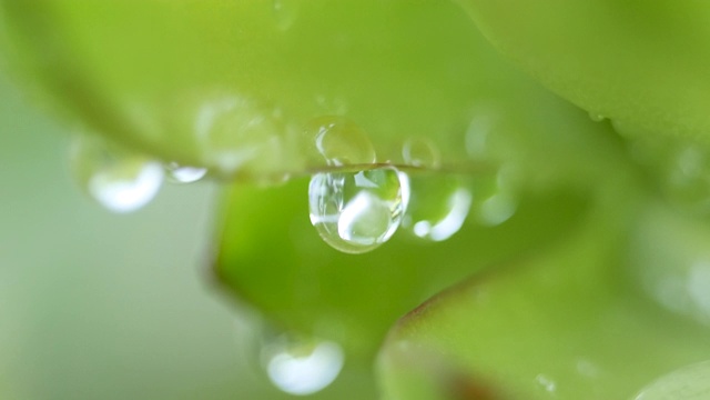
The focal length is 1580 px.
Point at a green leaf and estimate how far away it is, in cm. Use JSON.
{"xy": [362, 280], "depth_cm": 5.8}
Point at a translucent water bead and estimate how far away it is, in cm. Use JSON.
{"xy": [358, 207], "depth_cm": 5.4}
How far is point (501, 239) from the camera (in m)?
0.058
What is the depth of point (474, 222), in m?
0.058
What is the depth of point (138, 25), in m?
0.053
